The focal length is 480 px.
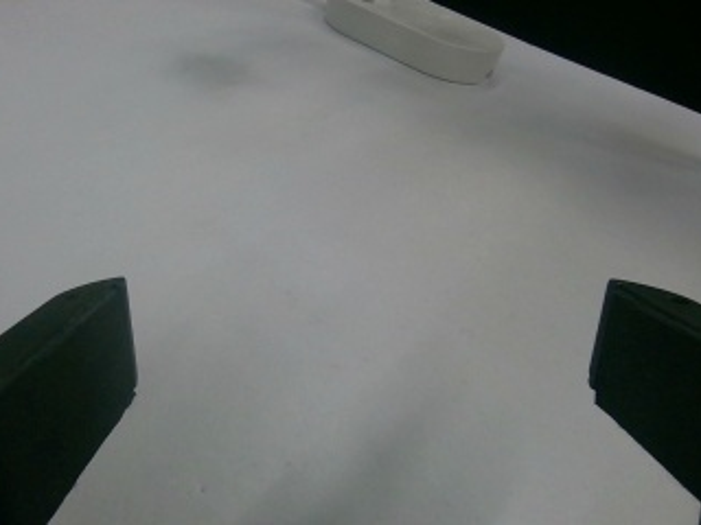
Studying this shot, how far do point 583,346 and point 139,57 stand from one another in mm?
333

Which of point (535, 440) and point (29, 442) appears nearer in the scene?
point (29, 442)

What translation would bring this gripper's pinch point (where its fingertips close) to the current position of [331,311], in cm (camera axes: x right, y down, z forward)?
(-1.0, 1.3, 8.9)

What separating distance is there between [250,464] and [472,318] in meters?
0.119

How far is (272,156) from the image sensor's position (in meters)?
0.277

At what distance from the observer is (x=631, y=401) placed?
84mm

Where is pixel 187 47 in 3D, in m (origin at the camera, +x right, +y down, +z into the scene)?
(-0.127, -0.167, 0.359)

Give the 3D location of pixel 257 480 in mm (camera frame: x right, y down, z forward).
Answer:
(-29, 68, 146)

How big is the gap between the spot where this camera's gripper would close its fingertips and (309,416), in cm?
7.2

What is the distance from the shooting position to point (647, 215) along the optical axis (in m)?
0.333

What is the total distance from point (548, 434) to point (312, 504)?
97 mm

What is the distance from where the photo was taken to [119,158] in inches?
9.55

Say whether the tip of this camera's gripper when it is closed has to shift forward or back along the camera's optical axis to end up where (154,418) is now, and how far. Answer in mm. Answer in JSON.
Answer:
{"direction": "forward", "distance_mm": 37}

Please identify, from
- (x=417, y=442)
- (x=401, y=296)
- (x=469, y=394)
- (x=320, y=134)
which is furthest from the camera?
(x=320, y=134)

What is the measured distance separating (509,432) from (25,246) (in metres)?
0.207

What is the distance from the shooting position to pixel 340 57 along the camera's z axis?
410 millimetres

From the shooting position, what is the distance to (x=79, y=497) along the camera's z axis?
0.129m

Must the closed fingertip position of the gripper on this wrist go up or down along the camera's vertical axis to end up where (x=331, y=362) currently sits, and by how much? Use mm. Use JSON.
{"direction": "down", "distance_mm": 31}

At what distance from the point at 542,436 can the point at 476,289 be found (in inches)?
2.93

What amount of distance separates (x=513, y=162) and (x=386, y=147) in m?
0.095

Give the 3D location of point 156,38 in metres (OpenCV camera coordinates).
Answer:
(-0.150, -0.174, 0.357)

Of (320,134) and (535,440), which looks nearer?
(535,440)

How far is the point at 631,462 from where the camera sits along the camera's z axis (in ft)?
0.609

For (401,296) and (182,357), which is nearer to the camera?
(182,357)

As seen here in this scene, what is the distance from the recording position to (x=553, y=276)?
259 millimetres

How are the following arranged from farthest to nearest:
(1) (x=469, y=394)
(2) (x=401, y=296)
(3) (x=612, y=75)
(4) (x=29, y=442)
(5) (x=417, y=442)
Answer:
(3) (x=612, y=75), (2) (x=401, y=296), (1) (x=469, y=394), (5) (x=417, y=442), (4) (x=29, y=442)

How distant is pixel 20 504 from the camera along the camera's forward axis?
0.186 ft
